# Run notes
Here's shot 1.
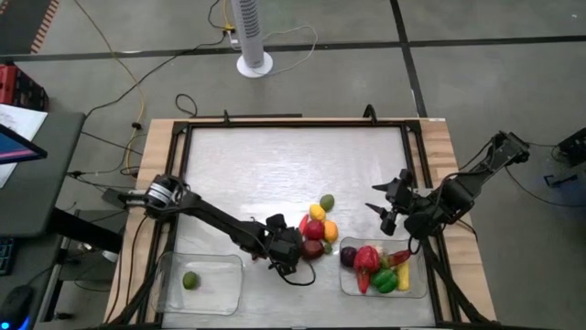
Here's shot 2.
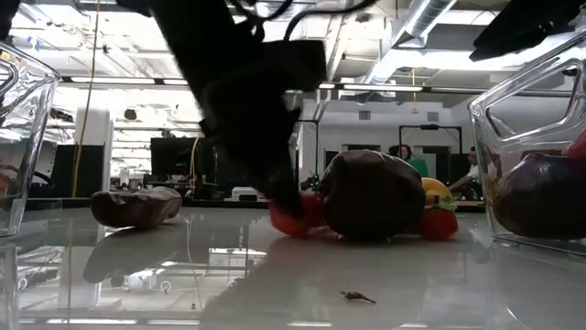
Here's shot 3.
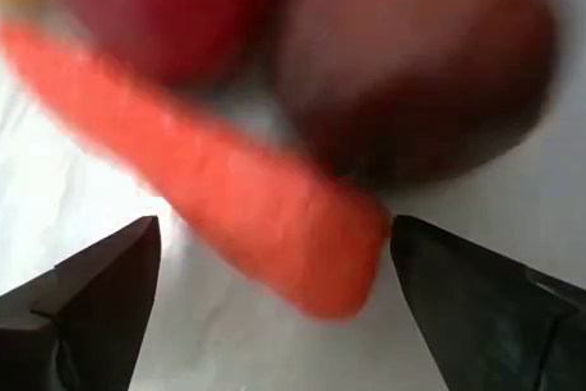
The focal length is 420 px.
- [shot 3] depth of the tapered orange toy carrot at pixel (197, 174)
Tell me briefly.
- Estimated at 10.9 cm.
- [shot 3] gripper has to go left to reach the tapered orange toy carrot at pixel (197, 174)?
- Yes
